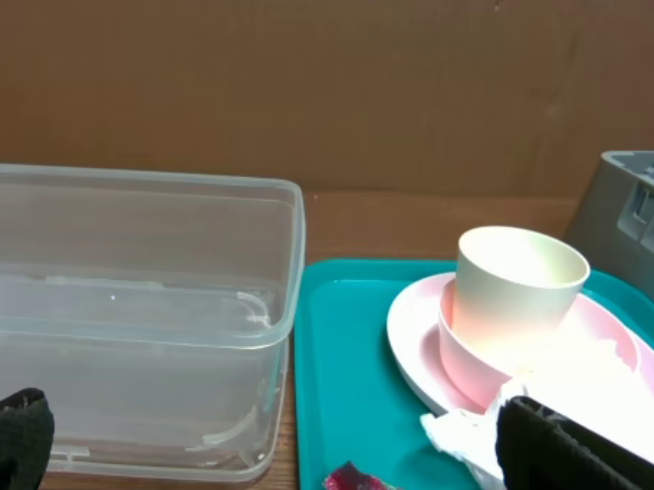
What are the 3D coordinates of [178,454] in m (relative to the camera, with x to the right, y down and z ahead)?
(-0.086, 0.122, 0.261)

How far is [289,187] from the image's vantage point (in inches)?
13.65

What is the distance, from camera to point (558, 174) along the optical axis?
634 mm

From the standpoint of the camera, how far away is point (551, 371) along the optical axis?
0.270 meters

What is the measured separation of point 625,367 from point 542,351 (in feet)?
0.144

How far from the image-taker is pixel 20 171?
1.126 ft

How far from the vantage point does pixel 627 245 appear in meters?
0.455

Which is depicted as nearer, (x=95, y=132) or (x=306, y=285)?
(x=306, y=285)

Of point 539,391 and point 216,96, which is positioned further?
point 216,96

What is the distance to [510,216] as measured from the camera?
0.594 metres

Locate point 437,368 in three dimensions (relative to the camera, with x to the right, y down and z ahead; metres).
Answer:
(0.075, 0.085, 0.330)

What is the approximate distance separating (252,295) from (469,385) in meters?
0.189

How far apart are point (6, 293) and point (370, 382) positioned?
31.0 centimetres

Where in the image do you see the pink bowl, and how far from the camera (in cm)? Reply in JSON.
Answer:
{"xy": [473, 359], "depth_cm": 28.3}

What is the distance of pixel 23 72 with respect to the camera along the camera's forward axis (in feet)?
1.719

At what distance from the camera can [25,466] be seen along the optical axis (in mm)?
80

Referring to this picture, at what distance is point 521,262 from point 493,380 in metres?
0.086

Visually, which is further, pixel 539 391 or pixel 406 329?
pixel 406 329
